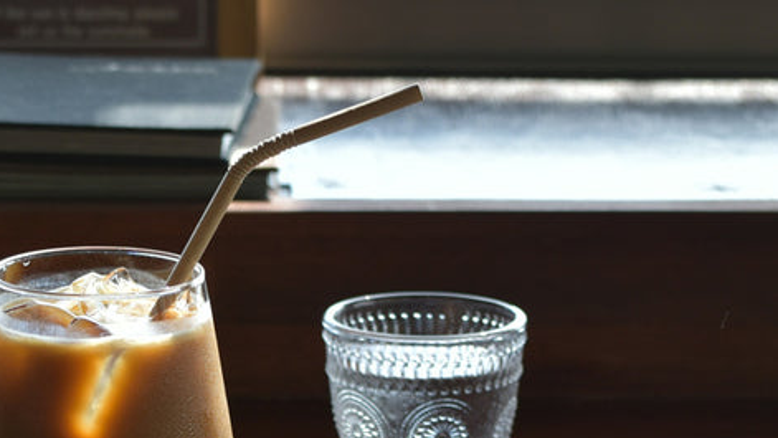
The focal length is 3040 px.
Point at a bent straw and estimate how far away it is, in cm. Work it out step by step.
Location: (266, 154)
Endpoints: (154, 309), (415, 85)
Span in the image = √((415 − 154)² + (309 − 85)²) = 344 px
True span ≈ 11.5 cm
Depth = focal length × true span ÷ span in the image = 3040 × 11.5 ÷ 344 = 101.6 cm
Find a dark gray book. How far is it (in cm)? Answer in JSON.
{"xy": [30, 103], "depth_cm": 136.6}
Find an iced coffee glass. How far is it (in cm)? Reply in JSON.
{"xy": [98, 427], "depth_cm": 99.6}
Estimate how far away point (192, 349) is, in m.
1.013
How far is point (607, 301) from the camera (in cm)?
133.2
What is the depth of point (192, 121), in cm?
133.5
